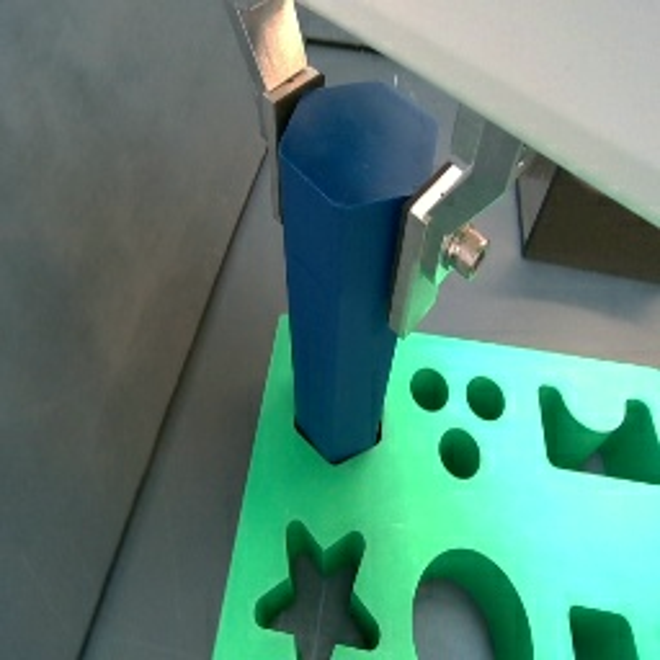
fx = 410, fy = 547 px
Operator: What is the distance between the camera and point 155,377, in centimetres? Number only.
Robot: 27.3
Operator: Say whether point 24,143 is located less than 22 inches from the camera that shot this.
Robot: Yes.
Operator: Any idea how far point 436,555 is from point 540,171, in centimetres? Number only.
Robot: 29.2
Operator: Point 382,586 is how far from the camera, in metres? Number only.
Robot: 0.185
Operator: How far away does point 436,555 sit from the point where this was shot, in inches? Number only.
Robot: 7.5
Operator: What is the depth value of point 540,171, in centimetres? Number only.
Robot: 36.1
